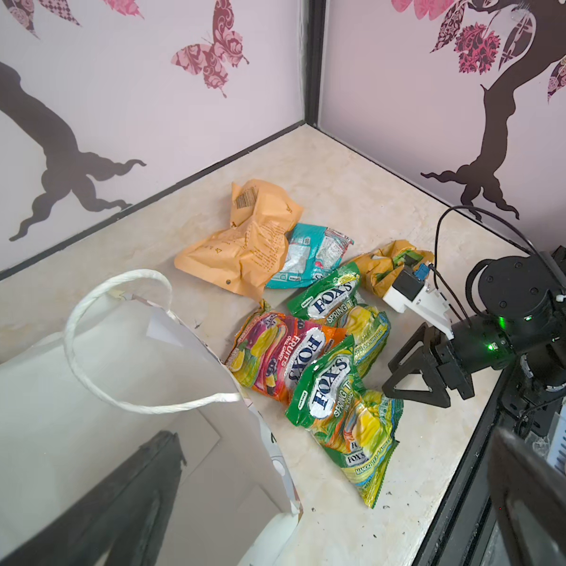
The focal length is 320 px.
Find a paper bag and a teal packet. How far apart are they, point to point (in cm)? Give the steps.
Paper bag: at (238, 258), depth: about 52.3 cm
Teal packet: at (317, 246), depth: about 57.4 cm
Gap in the image plane: about 13.0 cm
Depth gap = 57.4 - 52.3 = 5.1 cm
Distance = sqrt(gap in the image plane^2 + depth gap^2) = sqrt(13.0^2 + 5.1^2) = 14.0 cm
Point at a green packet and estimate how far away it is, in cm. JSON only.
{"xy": [348, 415], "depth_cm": 40.6}
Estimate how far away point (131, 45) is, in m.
0.544
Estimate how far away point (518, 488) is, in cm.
8.0
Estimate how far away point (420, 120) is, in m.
0.757
